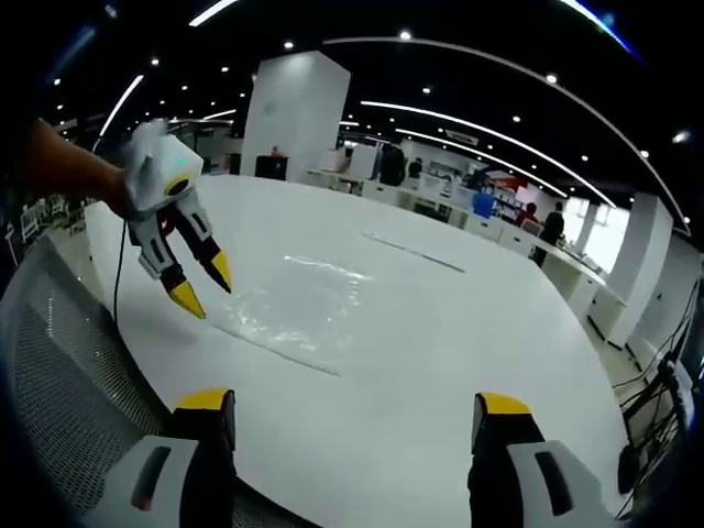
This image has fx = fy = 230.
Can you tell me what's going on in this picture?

A wide-angle view from a gripper shows a white table with a clear plastic item on it, another yellow-tipped gripper reaching in beside someone's arm, and a large office with people in the background.

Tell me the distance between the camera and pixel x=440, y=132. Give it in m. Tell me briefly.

Roughly 4.115 m.

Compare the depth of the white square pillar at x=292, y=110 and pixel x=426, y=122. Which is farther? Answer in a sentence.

Pixel x=426, y=122 is farther.

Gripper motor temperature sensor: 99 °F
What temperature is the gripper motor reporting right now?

The gripper motor is reporting 99 °F.

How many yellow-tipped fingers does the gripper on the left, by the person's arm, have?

It has two yellow-tipped fingers.

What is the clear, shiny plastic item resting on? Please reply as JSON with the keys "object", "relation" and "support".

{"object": "clear plastic item", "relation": "on", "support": "white table"}

